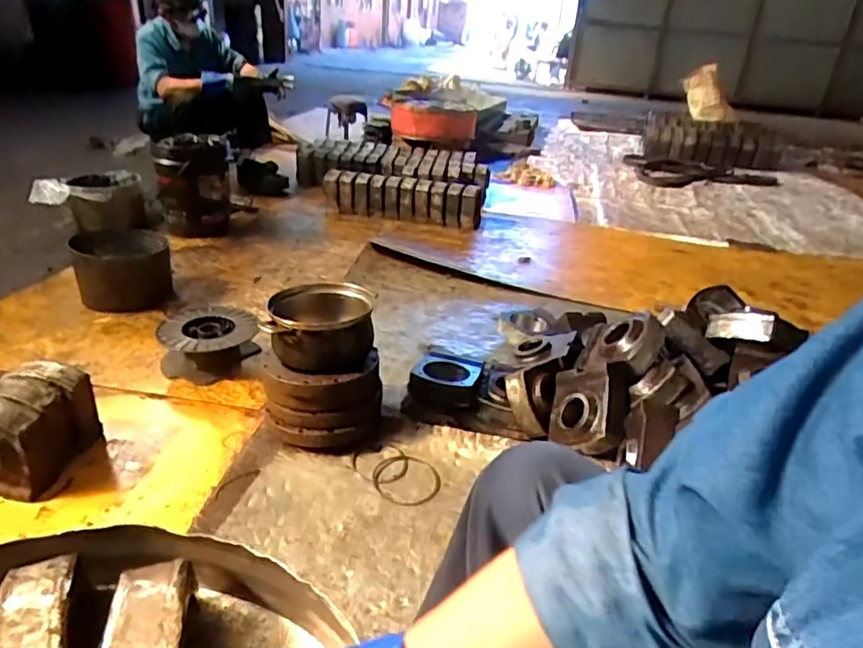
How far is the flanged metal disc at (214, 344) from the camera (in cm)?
135.1
